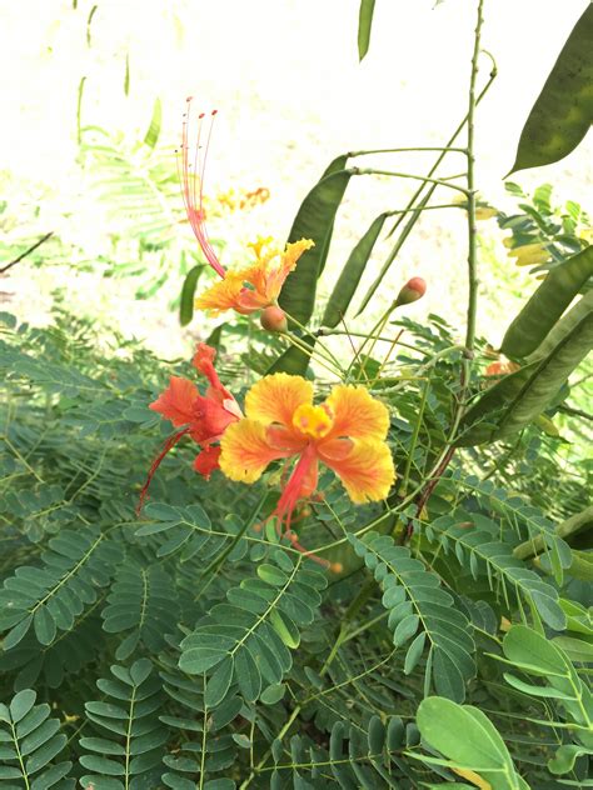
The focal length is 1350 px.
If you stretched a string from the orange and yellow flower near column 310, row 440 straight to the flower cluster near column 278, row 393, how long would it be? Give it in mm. about 16 millimeters
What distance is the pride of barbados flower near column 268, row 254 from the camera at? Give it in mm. about 406 millimeters
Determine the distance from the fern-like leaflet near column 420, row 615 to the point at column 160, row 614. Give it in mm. about 87 millimeters
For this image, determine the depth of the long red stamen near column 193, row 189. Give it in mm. about 461 millimeters
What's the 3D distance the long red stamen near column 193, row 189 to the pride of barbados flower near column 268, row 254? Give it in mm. about 68 millimeters
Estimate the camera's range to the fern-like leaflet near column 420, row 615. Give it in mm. about 356 millimeters
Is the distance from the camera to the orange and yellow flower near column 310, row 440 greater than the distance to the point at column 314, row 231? no
